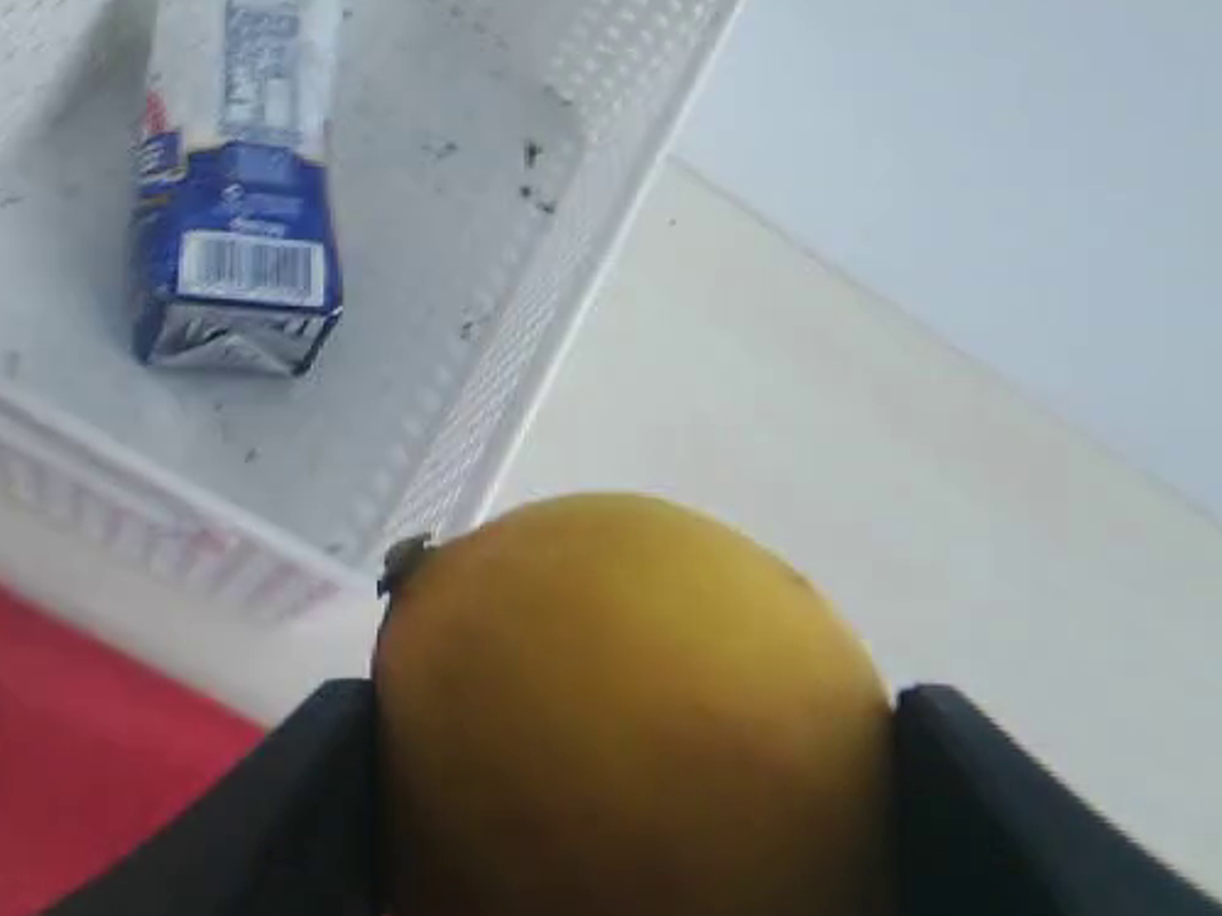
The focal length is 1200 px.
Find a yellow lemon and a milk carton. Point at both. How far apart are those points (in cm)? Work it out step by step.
Yellow lemon: pixel (633, 770), depth ≈ 9.7 cm
Milk carton: pixel (231, 153), depth ≈ 29.1 cm
Gap across the image ≈ 13.5 cm
Depth gap = 29.1 − 9.7 = 19.4 cm
Total distance = √(gap across the image² + depth gap²) = √(13.5² + 19.4²) = 23.6 cm
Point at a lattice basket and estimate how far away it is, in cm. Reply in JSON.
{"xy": [488, 263], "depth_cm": 36.7}
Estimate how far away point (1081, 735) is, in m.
0.407
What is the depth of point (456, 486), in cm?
27.9
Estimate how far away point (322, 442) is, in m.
0.327
